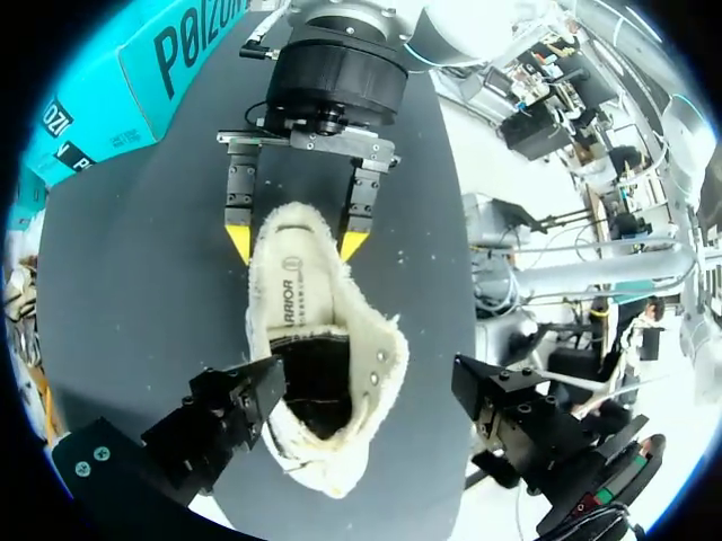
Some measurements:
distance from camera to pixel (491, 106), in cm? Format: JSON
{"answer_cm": 130.4}

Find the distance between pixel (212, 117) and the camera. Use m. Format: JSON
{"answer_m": 0.186}

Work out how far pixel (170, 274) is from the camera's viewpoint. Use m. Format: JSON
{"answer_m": 0.167}

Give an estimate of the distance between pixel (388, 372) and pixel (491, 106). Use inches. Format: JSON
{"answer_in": 80.2}

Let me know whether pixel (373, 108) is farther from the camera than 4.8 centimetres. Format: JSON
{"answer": true}

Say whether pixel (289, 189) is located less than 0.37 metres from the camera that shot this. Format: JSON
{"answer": true}

